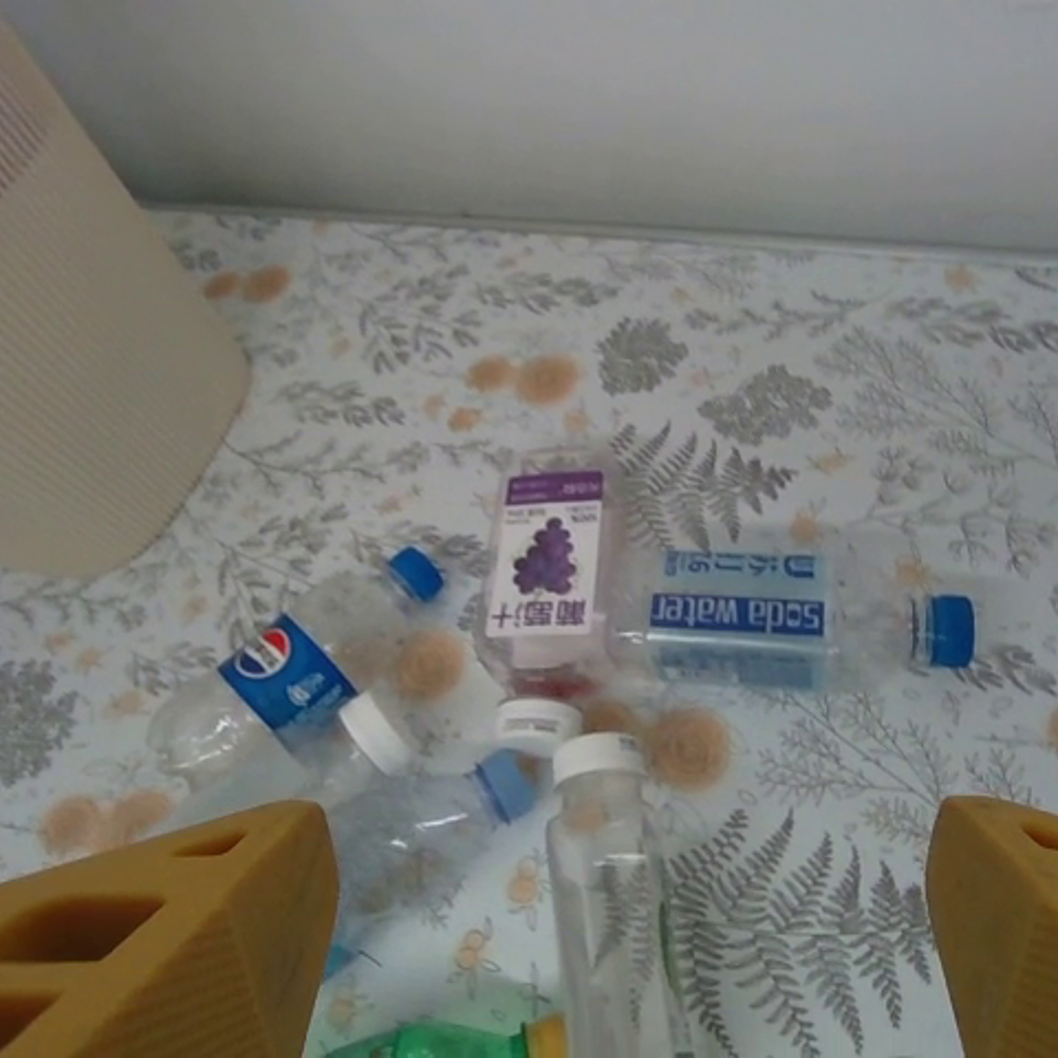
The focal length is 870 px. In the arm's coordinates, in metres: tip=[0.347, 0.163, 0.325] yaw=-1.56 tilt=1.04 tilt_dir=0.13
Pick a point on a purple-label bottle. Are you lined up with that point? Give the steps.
Purple-label bottle: at (552, 563)
Spot straight below the gripper: (788, 1014)
Offset right in the image ≈ -0.093 m
Offset up in the image ≈ 0.195 m
Image right, in the arm's axes = (cos(yaw), sin(yaw)) = (cos(-1.56), sin(-1.56)) = (0.011, -1.000)
Image up, in the arm's axes = (-sin(yaw), cos(yaw)) = (1.000, 0.011)
Move = offset right × image right + offset up × image up = -0.093 × (0.011, -1.000) + 0.195 × (1.000, 0.011) = (0.194, 0.095) m
Target = tip + move = (0.347, 0.163) + (0.194, 0.095) = (0.541, 0.258) m
Length of the move = √(0.194² + 0.095²) = 0.216 m
Lined up (within 0.02 m)? 0.216 ≥ 0.02, so no
